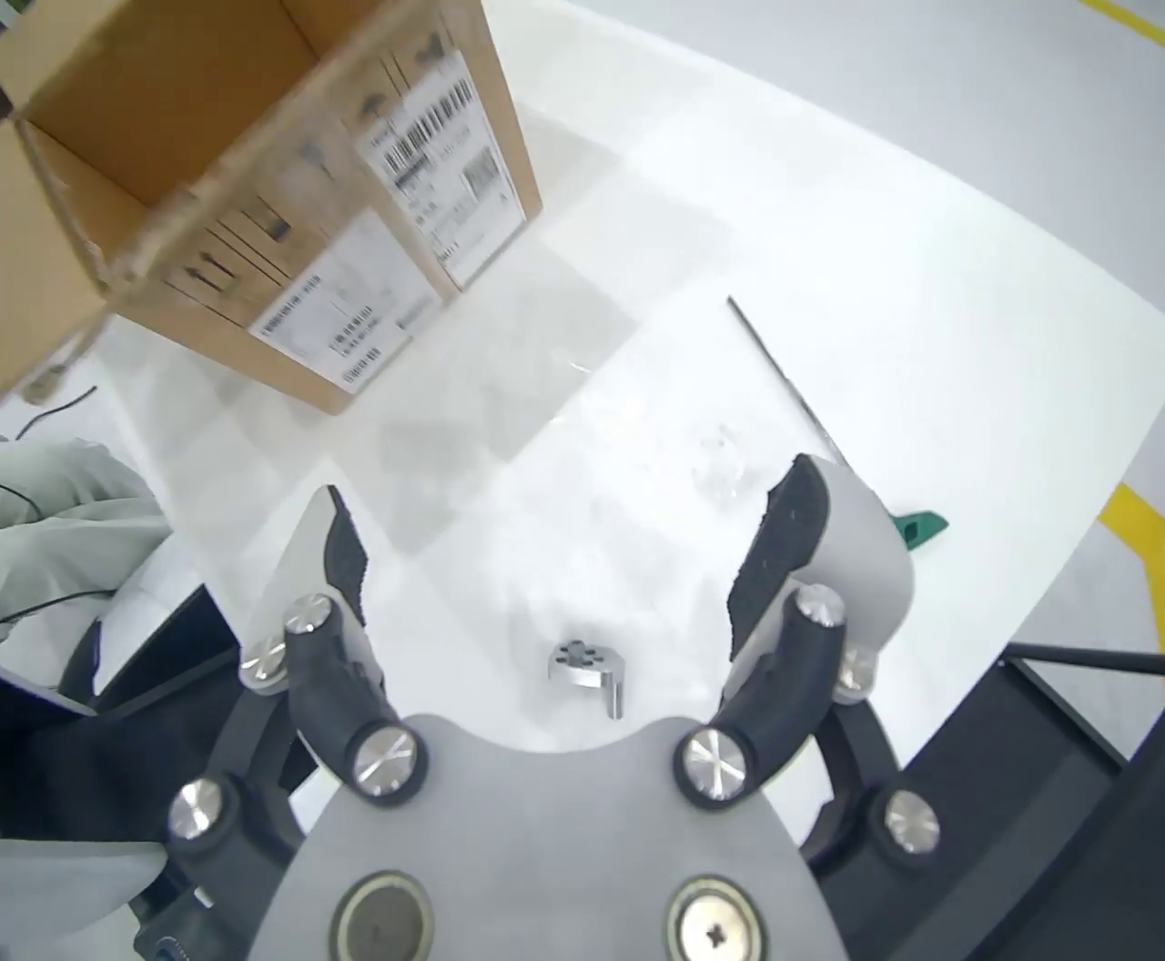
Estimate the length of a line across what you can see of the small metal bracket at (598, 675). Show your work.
Physical span ≈ 4.7 cm
Edge pixels: (556, 647), (622, 691)
Apparent span = √((622 - 556)² + (691 - 647)²) = 79 px
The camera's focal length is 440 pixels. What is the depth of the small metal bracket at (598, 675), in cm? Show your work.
Distance from the camera = focal length × physical span / apparent span = 440 × 4.7 / 79 = 26.2 cm
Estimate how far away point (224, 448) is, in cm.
35.7
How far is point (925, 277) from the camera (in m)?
0.267
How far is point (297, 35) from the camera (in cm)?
36.6
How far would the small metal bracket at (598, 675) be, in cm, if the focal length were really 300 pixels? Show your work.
Distance from the camera = focal length × physical span / apparent span = 300 × 4.7 / 79 = 17.8 cm
